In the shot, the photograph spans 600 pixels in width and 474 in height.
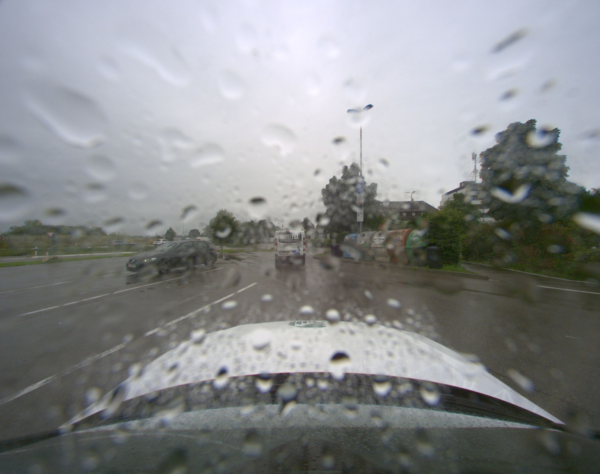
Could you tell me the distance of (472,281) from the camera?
23.3 ft

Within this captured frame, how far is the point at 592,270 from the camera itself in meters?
6.88

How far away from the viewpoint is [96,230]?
58.3m

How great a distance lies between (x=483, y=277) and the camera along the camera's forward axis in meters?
7.52

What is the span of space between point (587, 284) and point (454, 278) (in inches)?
133

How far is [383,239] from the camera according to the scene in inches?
481

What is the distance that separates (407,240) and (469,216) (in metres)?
17.5

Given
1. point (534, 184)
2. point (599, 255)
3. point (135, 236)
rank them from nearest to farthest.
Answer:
point (599, 255)
point (534, 184)
point (135, 236)

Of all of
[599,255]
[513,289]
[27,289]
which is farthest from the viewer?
[27,289]

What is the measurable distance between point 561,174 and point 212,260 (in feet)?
56.1

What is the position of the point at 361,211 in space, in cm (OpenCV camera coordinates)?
(402, -165, 1579)

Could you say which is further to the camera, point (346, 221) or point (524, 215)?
point (346, 221)

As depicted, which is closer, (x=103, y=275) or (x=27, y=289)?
(x=27, y=289)

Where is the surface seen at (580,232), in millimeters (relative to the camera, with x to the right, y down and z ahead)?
(9237, -93, 7501)

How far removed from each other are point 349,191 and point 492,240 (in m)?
9.47

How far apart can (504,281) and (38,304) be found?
42.3ft

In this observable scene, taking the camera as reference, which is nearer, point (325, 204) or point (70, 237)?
point (325, 204)

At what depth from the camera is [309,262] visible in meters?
13.6

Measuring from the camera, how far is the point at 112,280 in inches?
341

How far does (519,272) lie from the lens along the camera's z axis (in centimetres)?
940

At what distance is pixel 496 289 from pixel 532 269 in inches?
208

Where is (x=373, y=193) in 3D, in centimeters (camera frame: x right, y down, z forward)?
(579, -345, 1881)

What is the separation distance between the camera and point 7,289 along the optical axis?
7290mm
